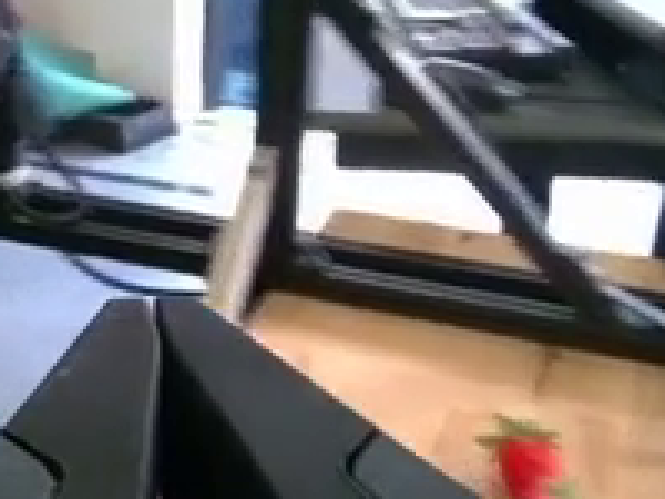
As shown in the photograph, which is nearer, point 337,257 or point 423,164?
point 337,257

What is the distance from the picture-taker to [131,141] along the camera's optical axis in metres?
3.528

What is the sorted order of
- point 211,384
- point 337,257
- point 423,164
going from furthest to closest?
point 423,164 > point 337,257 > point 211,384

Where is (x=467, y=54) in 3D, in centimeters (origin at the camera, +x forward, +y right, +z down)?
(111.0, 12.7, -19.4)

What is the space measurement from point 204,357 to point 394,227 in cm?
80.8

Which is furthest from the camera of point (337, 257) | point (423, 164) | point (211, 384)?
point (423, 164)

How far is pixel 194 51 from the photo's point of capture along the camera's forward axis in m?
3.686

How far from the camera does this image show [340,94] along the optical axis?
0.976 meters

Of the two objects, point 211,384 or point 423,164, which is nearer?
point 211,384

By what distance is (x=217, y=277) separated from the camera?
72.2cm

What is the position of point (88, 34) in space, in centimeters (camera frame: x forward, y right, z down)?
(361.0, -83.8, -74.1)

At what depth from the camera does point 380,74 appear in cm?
73.0

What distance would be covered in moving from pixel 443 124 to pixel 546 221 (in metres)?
0.091

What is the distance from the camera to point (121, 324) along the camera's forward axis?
95mm

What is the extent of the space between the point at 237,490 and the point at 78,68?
3.744 meters

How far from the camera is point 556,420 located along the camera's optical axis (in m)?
0.672

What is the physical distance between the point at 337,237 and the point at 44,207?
234 mm

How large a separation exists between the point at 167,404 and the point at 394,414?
577 millimetres

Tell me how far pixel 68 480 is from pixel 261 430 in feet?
0.050

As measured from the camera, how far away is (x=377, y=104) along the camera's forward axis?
977mm

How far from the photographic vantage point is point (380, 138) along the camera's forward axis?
0.995m

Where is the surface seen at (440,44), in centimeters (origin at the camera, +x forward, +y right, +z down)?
(112.9, 10.4, -20.8)
